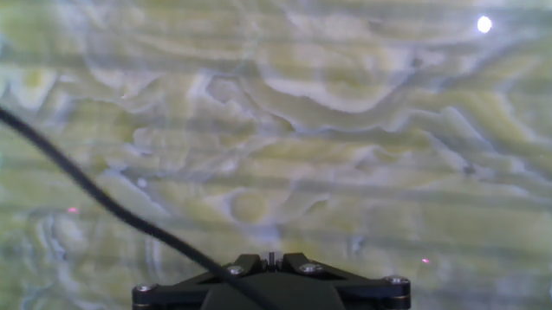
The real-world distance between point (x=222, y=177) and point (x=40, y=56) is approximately 15 cm.
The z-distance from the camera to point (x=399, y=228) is 29 cm.
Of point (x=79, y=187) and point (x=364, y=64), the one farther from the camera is point (x=79, y=187).
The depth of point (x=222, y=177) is 29 cm.
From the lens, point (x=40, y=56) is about 27 cm away.
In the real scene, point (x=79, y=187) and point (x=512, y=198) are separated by 31 cm, point to point.
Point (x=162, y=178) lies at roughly 29 cm from the camera.
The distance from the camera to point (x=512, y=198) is 27 cm.
